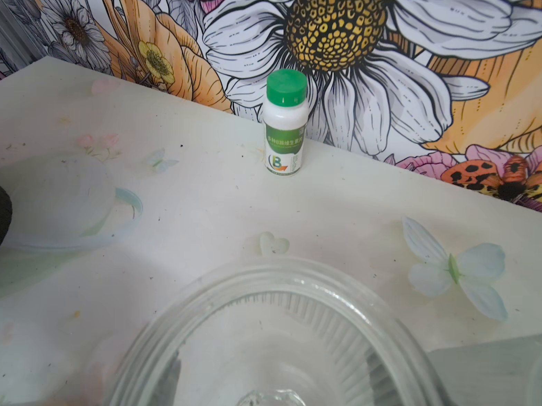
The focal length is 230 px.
Q1. What's the distance to point (485,304) from the camera position? Use a full sentence.
A1. The distance from the camera to point (485,304) comes out to 8.5 inches.

Q2. depth of point (503,120)
Use a full sentence.
A2. Point (503,120) is at a depth of 9.2 inches.

Q3. What's the camera's distance to point (109,56)? Use a full sentence.
A3. The camera sees point (109,56) at a depth of 16.4 inches.

Q4. Which is farther from the spot the photo was taken from, point (24,331) or point (1,218)? Use a full sentence.
A4. Between point (24,331) and point (1,218), the object deeper in the scene is point (1,218).

Q5. Report the point-to-point distance between point (24,331) and point (434,351). Use a full sentence.
A5. A straight line from point (24,331) to point (434,351) would be 14.6 inches long.

Q6. Depth to point (430,230), please. Use a full sentence.
A6. The z-distance from the camera to point (430,230) is 10.2 inches.

Q7. Depth of point (434,351) from the viewer? Use a full sentence.
A7. The distance from the camera to point (434,351) comes out to 7.7 inches.

